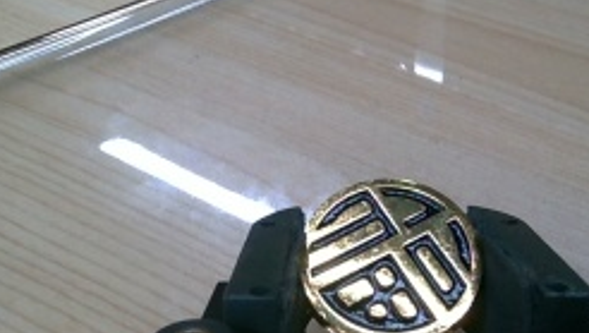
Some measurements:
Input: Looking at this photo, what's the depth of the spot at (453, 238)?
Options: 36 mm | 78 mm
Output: 78 mm
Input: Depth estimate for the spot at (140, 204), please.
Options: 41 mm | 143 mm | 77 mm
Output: 143 mm
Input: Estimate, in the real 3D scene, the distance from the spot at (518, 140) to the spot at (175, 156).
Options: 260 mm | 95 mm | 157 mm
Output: 95 mm
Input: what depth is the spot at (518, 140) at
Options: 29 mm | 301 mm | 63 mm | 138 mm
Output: 138 mm
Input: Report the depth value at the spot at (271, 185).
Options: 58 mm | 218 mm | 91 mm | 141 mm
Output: 141 mm
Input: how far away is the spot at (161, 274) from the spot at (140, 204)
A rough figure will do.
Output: 22 mm
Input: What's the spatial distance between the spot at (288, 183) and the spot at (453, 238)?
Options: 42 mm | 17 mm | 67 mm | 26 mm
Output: 67 mm
